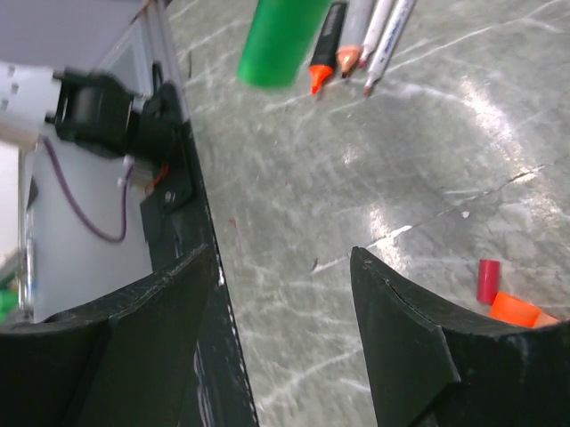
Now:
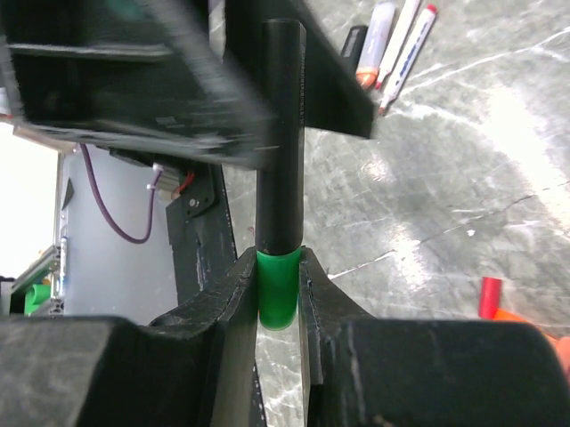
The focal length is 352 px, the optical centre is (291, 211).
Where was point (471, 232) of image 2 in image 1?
[466, 214]
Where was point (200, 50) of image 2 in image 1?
moved
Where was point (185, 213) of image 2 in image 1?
[161, 208]
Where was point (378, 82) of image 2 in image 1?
[362, 60]
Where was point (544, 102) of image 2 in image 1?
[537, 75]
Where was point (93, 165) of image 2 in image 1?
[59, 159]
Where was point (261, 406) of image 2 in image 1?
[252, 405]
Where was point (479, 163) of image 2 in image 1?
[471, 141]
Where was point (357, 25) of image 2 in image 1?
[337, 2]
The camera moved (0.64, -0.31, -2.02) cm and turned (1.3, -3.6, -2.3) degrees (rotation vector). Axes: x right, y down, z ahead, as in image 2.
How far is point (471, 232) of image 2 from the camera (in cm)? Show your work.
Same point in image 1: (466, 214)
Lens distortion: small
Corrected for the turn = (466, 214) rotated by (-1.3, 3.6, 2.3) degrees = (494, 230)
Shift in x = 494 - 471 = 23 px
Pixels from centre = 494 - 291 = 203 px
Depth = (focal length * move right - pixels from centre * move ahead) / shift = (352 * 0.64 - 203 * (-2.02)) / 23 = (225.28 - (-410.06)) / 23 = 635.34 / 23 = 27.6 cm
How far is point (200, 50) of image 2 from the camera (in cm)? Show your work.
Same point in image 1: it moved, so can't triangulate
Estimated depth ≈ 8.1 cm
